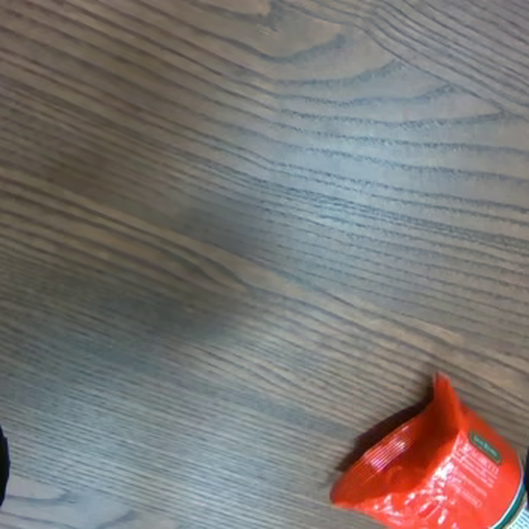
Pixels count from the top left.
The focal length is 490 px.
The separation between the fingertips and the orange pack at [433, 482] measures 8.2 in.
